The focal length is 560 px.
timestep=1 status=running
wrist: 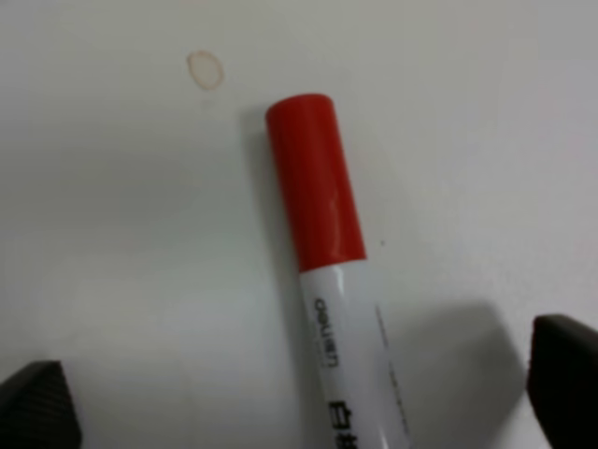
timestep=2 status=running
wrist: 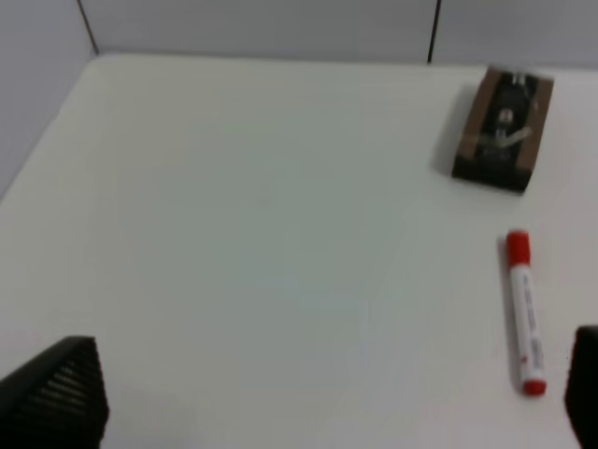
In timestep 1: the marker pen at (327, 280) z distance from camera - 5 inches
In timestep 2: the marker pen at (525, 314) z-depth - 17 inches
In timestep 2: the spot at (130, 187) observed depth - 21 inches
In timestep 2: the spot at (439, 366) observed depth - 16 inches
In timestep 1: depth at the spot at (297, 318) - 5 inches
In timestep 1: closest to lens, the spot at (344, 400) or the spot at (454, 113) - The spot at (344, 400)
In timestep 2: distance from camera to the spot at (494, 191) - 20 inches
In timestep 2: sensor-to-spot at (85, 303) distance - 17 inches
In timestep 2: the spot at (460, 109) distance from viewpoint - 23 inches
